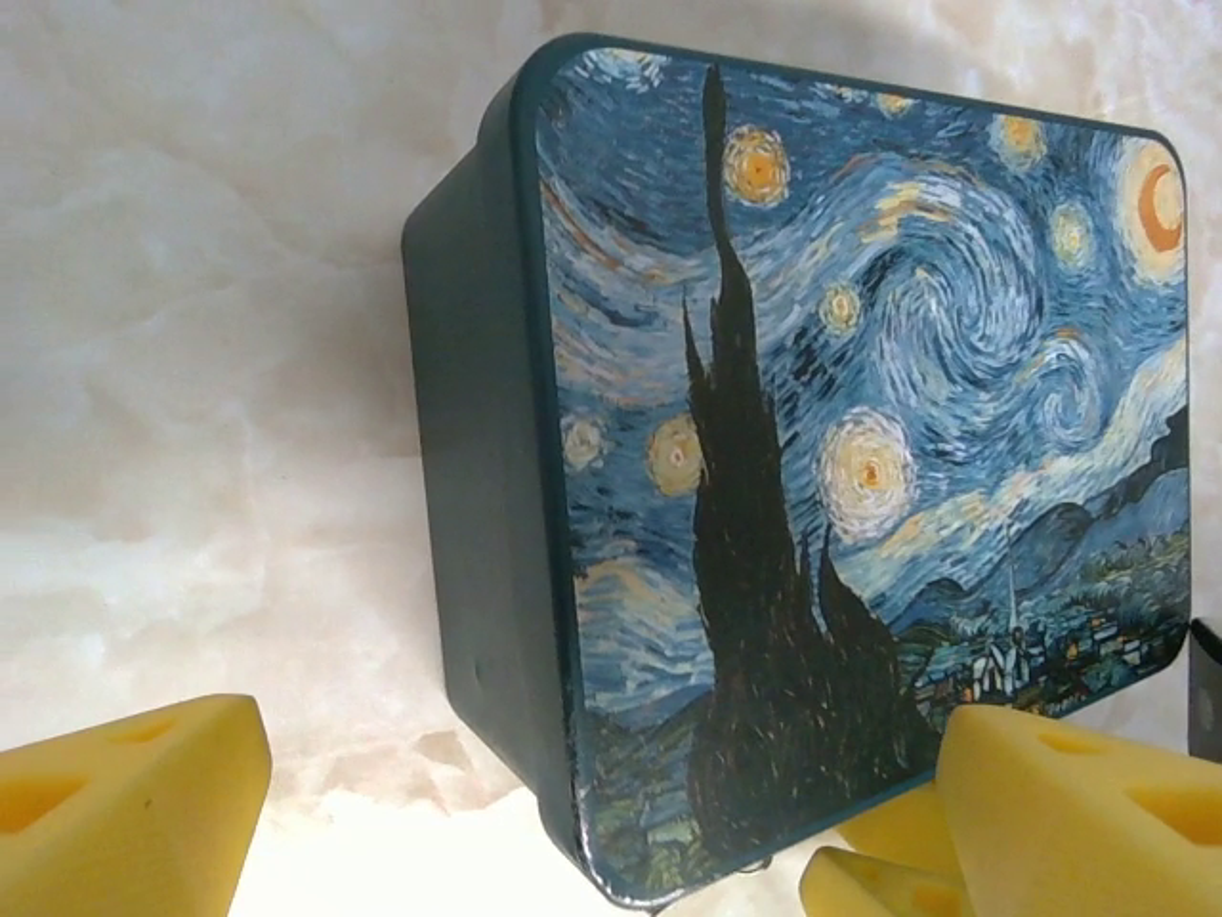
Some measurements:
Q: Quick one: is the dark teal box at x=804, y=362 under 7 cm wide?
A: no
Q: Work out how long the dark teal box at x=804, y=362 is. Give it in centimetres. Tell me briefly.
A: The length of the dark teal box at x=804, y=362 is about 18.1 cm.
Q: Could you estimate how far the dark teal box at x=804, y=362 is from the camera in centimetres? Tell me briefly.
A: Measured from the camera, the dark teal box at x=804, y=362 is 12.3 cm away.
